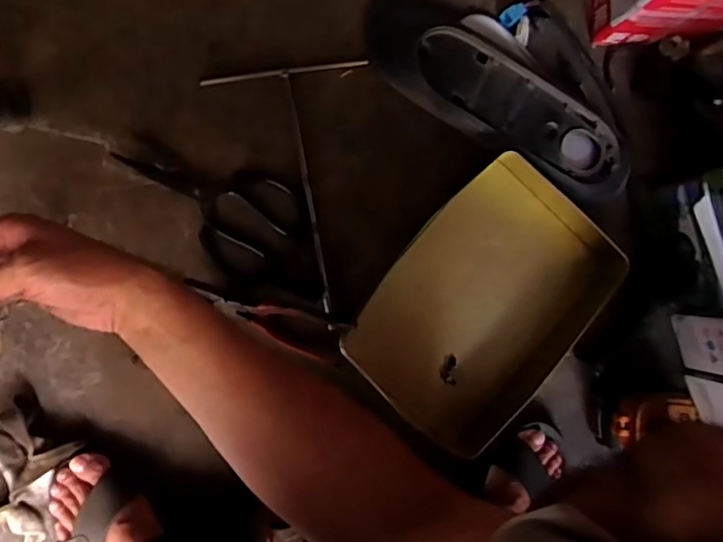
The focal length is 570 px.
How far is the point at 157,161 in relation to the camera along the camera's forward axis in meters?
0.637

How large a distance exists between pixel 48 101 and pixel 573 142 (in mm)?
604

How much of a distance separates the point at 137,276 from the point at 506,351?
46.3cm

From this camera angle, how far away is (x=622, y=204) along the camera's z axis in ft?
2.393

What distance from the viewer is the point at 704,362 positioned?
0.713 meters

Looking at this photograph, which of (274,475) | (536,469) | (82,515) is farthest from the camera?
(536,469)

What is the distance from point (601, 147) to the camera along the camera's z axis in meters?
0.692

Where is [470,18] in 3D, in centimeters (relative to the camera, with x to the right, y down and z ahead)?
(13.4, -30.9, 69.7)

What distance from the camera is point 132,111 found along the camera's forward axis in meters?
0.636

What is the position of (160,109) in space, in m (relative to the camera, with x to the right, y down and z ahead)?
(-0.226, -0.181, 0.640)

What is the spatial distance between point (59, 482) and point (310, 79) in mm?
520

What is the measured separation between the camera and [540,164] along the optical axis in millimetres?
680

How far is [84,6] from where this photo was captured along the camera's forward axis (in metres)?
0.629

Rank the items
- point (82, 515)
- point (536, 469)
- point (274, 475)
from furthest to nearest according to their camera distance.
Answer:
point (536, 469) → point (82, 515) → point (274, 475)

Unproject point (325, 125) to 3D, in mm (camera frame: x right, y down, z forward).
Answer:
(-42, -169, 663)

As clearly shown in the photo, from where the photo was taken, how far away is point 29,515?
604 millimetres

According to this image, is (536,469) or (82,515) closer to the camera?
(82,515)

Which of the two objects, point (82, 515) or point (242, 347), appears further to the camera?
point (82, 515)

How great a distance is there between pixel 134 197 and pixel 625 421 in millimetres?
616

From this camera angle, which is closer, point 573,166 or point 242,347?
point 242,347

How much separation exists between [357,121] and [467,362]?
1.040ft

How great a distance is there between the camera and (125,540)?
0.573 meters

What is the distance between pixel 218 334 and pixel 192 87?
0.370 metres
